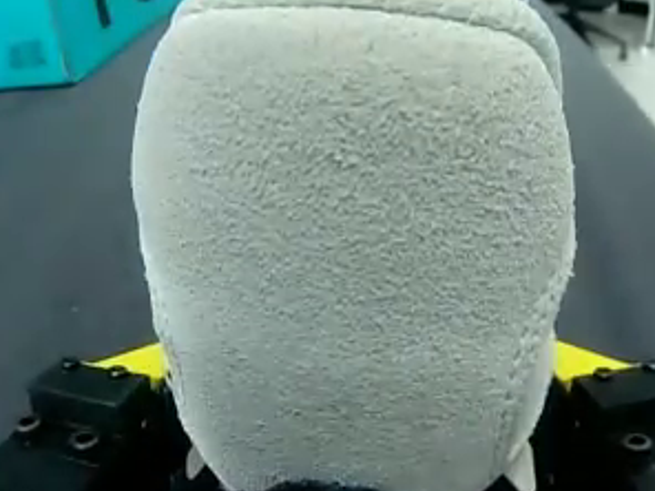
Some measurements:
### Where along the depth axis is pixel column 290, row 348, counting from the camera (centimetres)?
6.8 centimetres.

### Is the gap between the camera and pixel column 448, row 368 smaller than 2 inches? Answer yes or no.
No.

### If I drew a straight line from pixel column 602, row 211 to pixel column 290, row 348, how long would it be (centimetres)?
17.1 centimetres.

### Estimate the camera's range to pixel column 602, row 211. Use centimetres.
18.0 centimetres.

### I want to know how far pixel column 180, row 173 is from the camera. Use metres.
0.062 metres.

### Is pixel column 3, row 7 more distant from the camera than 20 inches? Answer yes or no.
No.

